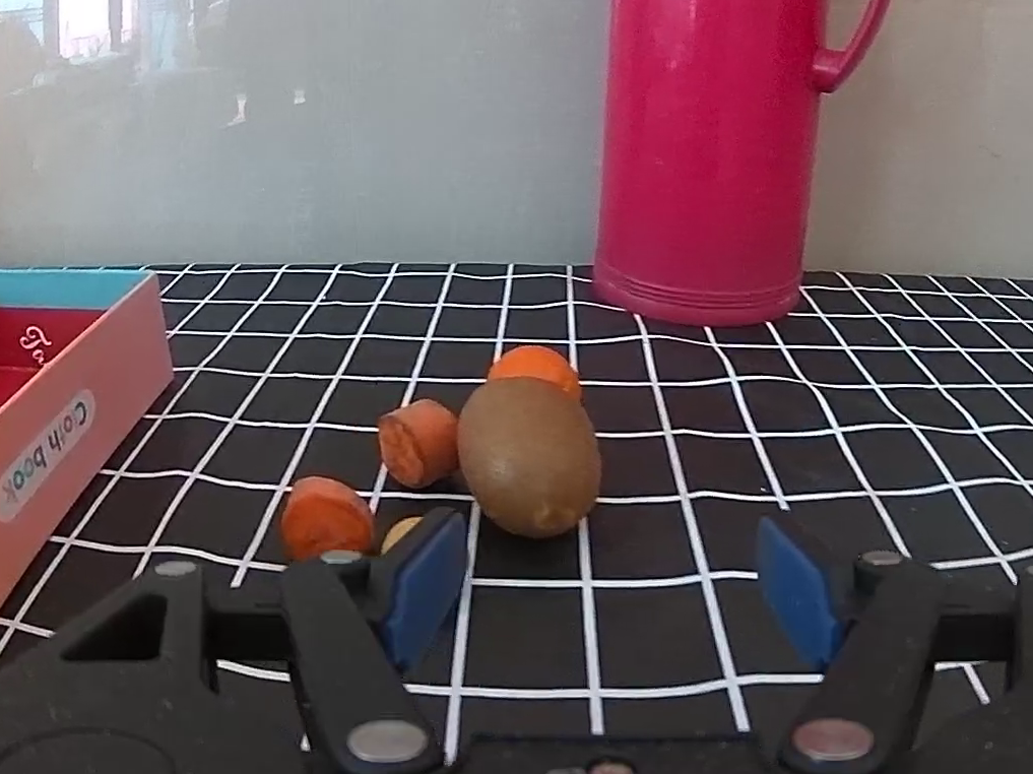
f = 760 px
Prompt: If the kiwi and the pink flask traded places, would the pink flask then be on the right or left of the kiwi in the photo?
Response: left

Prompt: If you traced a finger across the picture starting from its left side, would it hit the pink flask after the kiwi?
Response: yes

